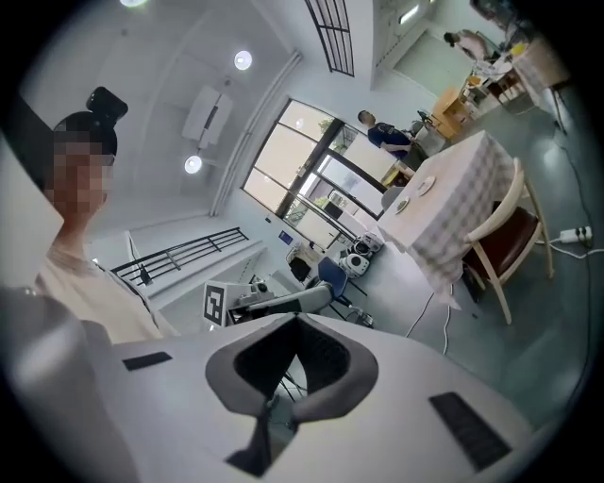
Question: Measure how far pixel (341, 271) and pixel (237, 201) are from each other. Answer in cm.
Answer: In the real scene, pixel (341, 271) and pixel (237, 201) are separated by 439.3 cm, point to point.

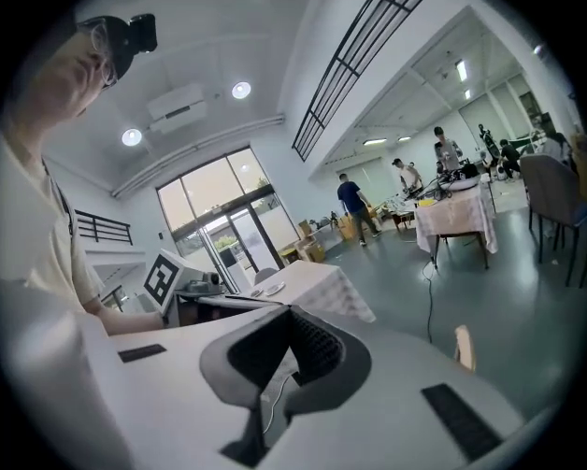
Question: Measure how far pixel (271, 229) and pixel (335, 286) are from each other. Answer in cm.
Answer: In the real scene, pixel (271, 229) and pixel (335, 286) are separated by 372.6 cm, point to point.

